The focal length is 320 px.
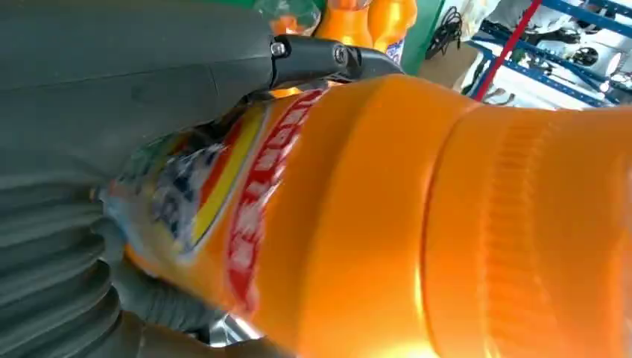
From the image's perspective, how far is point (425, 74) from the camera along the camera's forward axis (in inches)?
37.75

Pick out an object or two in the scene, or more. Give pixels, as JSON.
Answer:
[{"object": "bottle", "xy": [416, 224]}]
